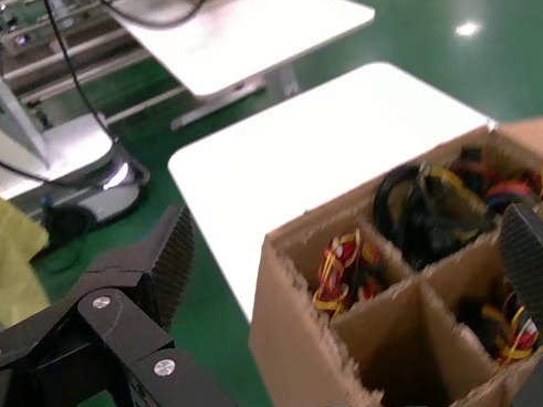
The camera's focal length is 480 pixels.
Q1. Which has the larger depth value, pixel column 52, row 283 or the box at column 294, row 344?
A1. Pixel column 52, row 283.

Q2. farther from camera: pixel column 269, row 352 than pixel column 111, row 211? (yes/no)
A2. No.

Q3. Could you tell me how far apart the box at column 294, row 344 and pixel column 62, row 74 really are?
A3. 2.26m.

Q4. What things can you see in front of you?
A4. Cardboard box, bundled wires, white tables, gripper

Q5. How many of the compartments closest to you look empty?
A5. One compartment looks empty.

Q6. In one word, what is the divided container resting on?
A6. Table

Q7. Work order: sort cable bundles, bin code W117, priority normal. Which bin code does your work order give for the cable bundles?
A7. The bin code is W117.

